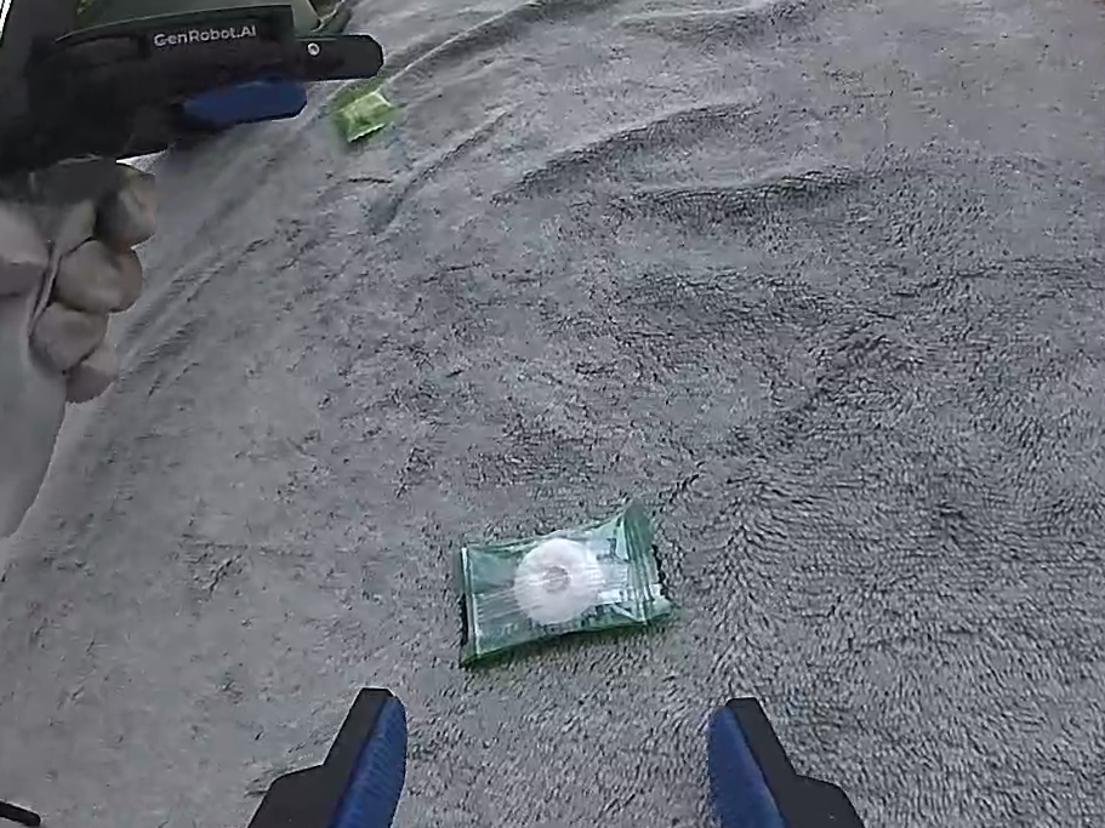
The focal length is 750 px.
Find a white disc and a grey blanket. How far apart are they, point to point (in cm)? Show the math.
White disc: pixel (559, 580), depth ≈ 14.9 cm
Grey blanket: pixel (782, 207), depth ≈ 17.1 cm
Gap across the image ≈ 10.7 cm
Depth gap = 17.1 − 14.9 = 2.2 cm
Straight-line distance = √(gap across the image² + depth gap²) = √(10.7² + 2.2²) = 10.9 cm
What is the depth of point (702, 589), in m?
0.14
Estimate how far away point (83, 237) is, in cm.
18.6
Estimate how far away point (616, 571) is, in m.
0.14
